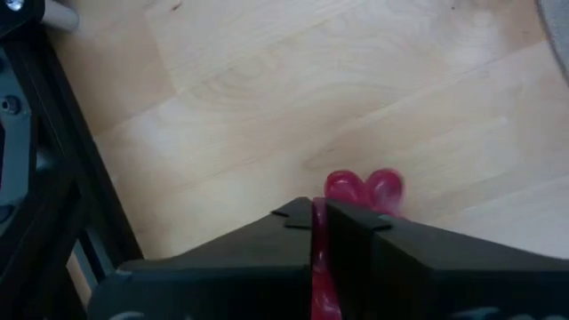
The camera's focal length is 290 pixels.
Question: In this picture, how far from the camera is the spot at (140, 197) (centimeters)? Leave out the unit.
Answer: 17.5

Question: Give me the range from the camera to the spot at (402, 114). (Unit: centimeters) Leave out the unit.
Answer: 13.4

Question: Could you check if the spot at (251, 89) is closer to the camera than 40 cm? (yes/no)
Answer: Yes

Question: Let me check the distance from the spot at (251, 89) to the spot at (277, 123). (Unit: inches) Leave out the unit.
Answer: 0.9

